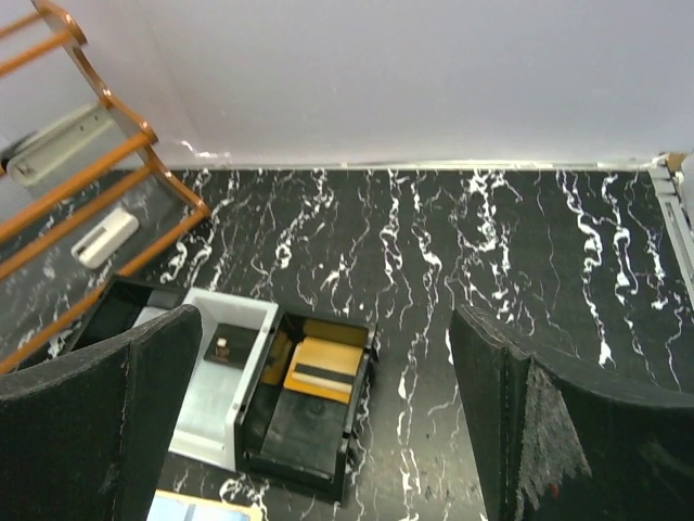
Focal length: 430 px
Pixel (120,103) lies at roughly 59.7 cm from the camera.
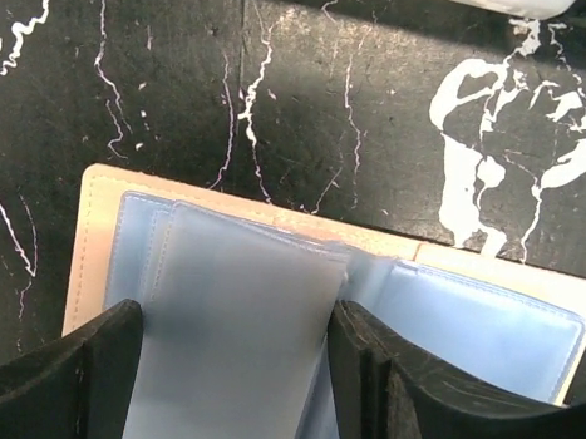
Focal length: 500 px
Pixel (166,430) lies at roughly 15.3 cm from the camera.
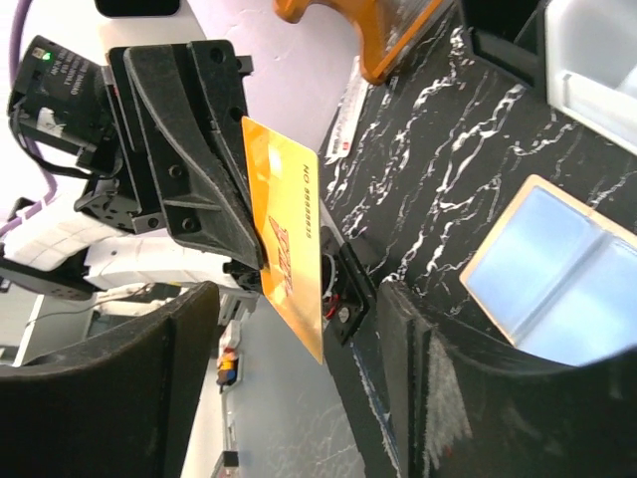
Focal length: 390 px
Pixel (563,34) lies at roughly 22.1 cm from the camera.
